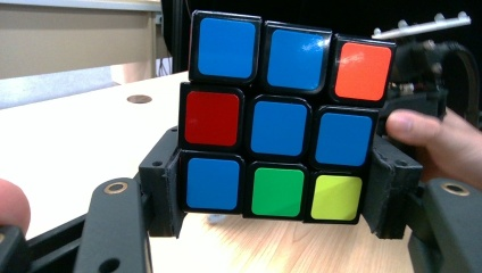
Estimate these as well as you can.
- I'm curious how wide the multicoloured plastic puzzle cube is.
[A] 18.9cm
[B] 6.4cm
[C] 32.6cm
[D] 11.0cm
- B
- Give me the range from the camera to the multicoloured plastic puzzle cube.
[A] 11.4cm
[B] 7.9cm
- B
